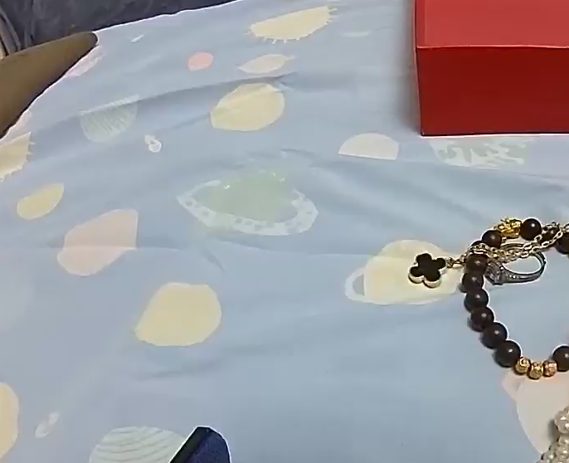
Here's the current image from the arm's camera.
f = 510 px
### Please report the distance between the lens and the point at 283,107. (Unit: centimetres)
I'd estimate 29.3 centimetres.

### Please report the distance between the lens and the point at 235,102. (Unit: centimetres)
I'd estimate 30.8 centimetres.

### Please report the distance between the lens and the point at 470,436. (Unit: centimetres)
I'd estimate 13.4 centimetres.

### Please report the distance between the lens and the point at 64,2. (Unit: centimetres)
I'd estimate 98.6 centimetres.

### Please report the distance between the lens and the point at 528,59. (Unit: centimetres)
I'd estimate 20.6 centimetres.

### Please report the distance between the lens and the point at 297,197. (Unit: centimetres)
I'd estimate 23.0 centimetres.

